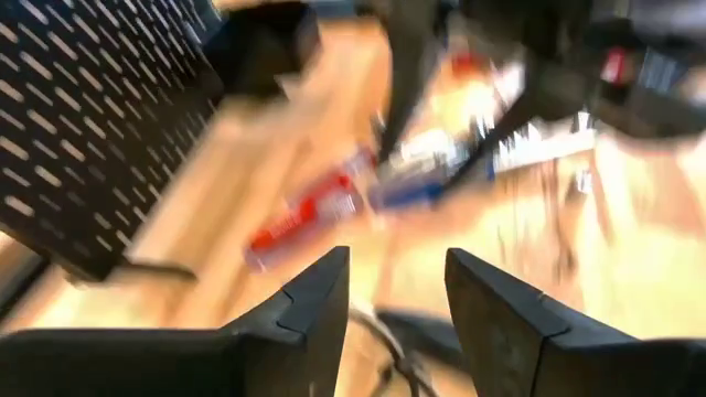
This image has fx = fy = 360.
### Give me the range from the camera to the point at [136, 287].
12 inches

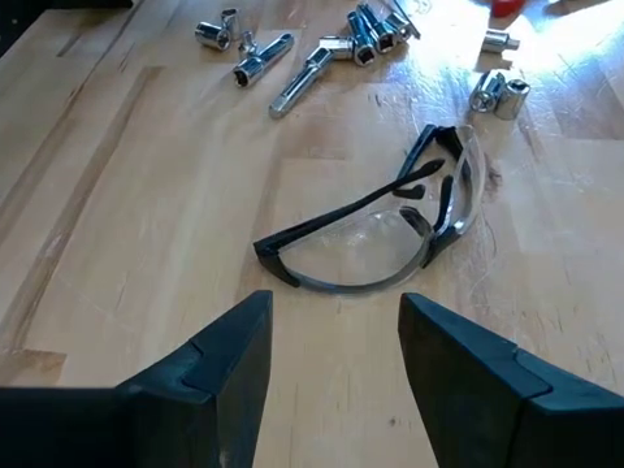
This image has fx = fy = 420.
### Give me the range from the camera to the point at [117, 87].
13 inches

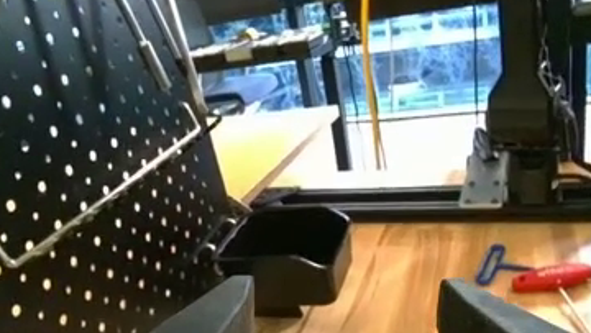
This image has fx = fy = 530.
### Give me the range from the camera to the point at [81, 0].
14 inches

